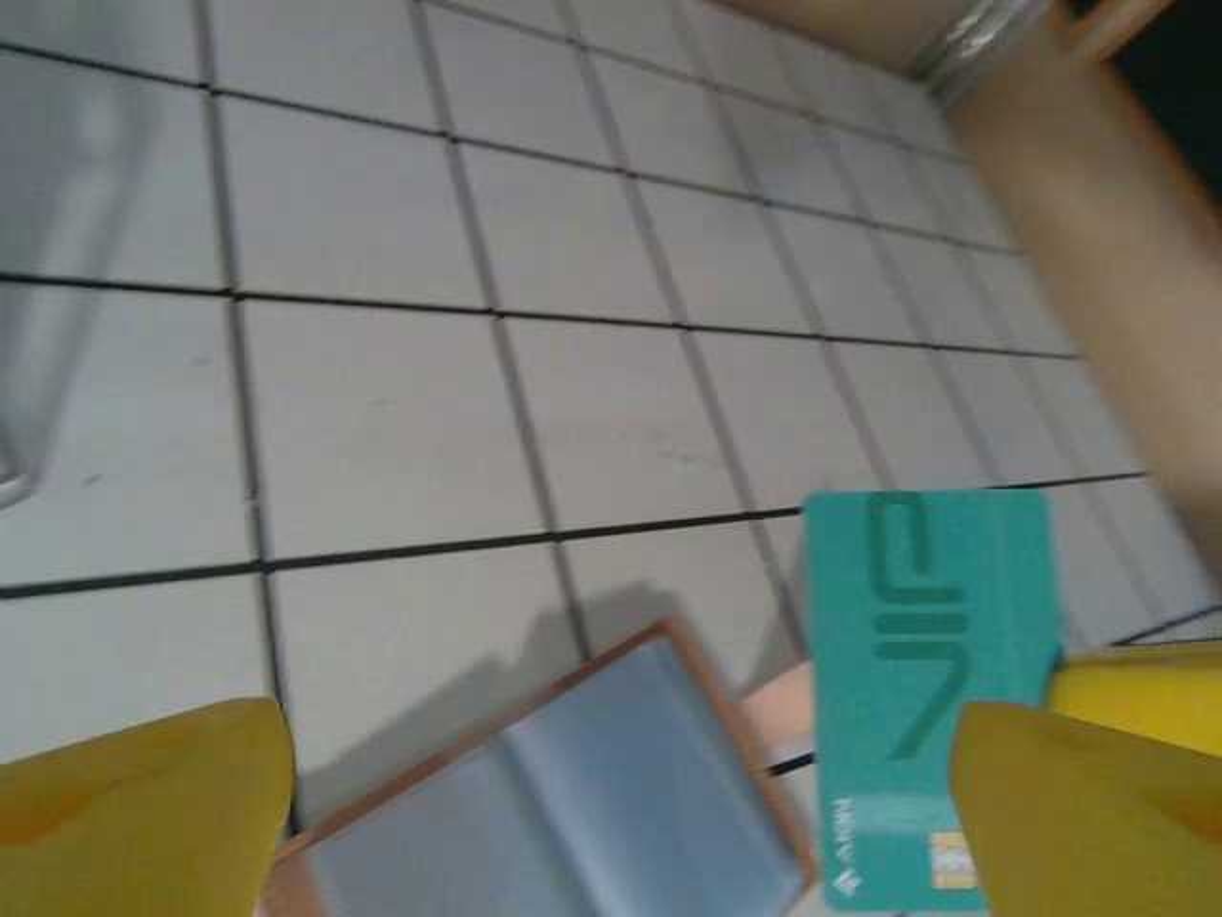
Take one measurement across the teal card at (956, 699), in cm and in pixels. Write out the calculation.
True span ≈ 4.6 cm
Edges: (818, 704), (1043, 696)
Span in pixels = √((1043 − 818)² + (704 − 696)²) = 225 px
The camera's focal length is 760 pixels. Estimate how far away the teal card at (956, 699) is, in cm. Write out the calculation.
Distance from the camera = focal length × true span ÷ span in pixels = 760 × 4.6 ÷ 225 = 15.5 cm
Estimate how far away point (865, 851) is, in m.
0.153
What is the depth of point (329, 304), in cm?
27.8
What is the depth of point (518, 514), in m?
0.276
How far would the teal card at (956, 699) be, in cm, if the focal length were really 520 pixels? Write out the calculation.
Distance from the camera = focal length × true span ÷ span in pixels = 520 × 4.6 ÷ 225 = 10.6 cm
